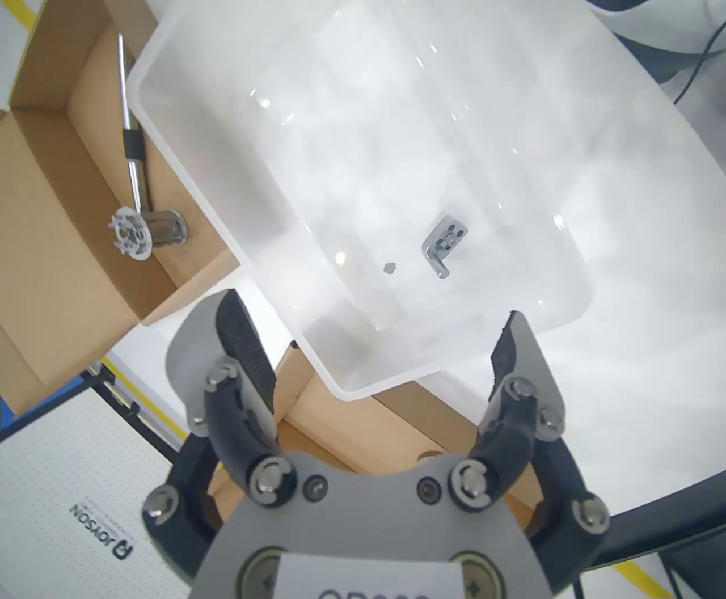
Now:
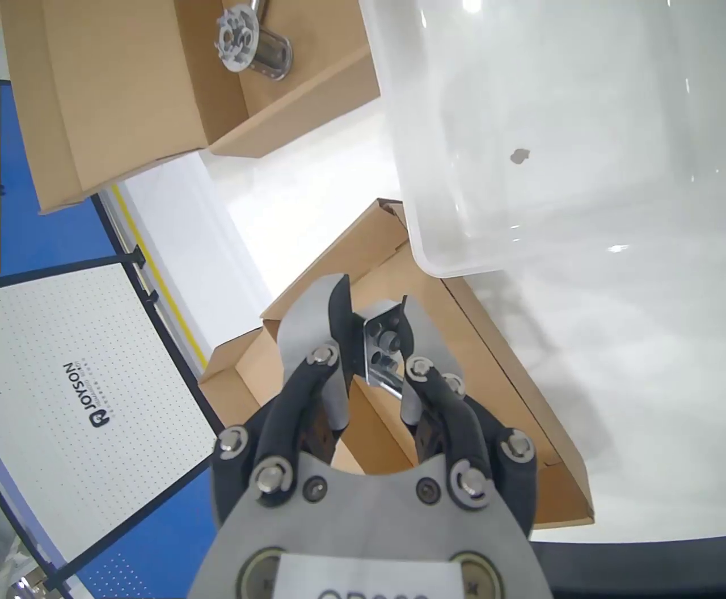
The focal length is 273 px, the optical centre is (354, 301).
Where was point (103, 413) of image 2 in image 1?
[124, 543]
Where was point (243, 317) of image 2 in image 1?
hidden
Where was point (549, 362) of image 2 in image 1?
[479, 403]
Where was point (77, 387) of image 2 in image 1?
[90, 526]
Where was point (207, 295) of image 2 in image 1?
hidden
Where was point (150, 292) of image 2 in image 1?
[129, 406]
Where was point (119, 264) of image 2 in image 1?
[90, 389]
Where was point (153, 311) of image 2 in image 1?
[138, 422]
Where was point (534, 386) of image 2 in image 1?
[476, 425]
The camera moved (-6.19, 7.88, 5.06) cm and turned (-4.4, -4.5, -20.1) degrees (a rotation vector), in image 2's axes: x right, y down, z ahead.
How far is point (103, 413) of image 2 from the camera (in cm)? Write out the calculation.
Match in image 1: (124, 543)
Lens distortion: too large to triangulate
Depth: about 141.6 cm
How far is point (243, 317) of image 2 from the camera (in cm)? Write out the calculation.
Match in image 1: hidden, so can't triangulate
Depth: about 142.9 cm
